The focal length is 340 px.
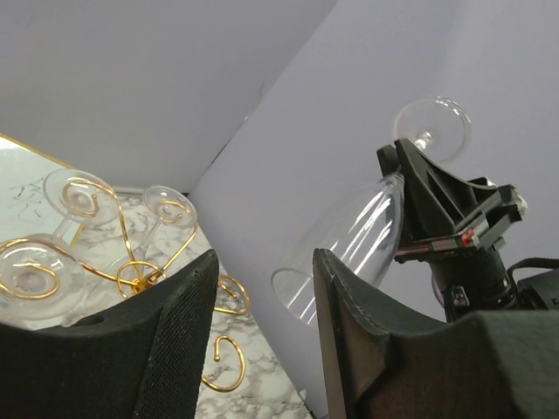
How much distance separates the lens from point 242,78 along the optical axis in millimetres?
854

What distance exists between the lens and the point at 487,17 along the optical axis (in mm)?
634

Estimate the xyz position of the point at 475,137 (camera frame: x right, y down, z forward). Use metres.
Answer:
(0.368, -0.146, 0.648)

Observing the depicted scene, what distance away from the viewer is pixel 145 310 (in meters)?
0.081

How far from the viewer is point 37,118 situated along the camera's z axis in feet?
2.113

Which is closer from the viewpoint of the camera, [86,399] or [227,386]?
[86,399]

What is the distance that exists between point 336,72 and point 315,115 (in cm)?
11.0

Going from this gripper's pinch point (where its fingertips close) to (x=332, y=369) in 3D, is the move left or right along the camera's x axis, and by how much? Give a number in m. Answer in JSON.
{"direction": "right", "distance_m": 0.022}

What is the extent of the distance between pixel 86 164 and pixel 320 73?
0.600m

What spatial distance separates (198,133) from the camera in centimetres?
92.3

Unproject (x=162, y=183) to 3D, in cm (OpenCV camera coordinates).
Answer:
(-35.4, -8.9, 100.1)

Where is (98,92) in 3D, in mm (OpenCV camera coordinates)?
(-367, -241, 674)

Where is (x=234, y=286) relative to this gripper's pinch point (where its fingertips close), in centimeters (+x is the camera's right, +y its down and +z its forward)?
(-12.5, 18.0, 78.7)

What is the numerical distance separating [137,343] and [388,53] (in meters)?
0.818

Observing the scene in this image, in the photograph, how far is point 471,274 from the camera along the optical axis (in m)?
0.280

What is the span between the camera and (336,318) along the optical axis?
3.68 inches

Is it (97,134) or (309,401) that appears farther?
(309,401)

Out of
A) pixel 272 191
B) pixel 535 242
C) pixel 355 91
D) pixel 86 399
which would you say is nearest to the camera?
pixel 86 399

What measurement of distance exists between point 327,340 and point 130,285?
277mm

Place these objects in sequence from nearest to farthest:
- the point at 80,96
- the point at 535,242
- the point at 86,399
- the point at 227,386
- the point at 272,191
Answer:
1. the point at 86,399
2. the point at 535,242
3. the point at 80,96
4. the point at 227,386
5. the point at 272,191

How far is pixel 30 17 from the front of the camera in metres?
0.520

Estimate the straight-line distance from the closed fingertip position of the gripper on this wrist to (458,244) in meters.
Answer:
0.171

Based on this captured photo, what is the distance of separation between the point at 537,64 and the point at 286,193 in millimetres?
572

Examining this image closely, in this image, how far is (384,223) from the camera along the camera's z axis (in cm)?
22.3

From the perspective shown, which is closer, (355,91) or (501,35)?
(501,35)

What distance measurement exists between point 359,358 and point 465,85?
0.734m

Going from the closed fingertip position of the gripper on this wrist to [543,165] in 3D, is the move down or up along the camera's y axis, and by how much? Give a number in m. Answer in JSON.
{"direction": "up", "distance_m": 0.103}
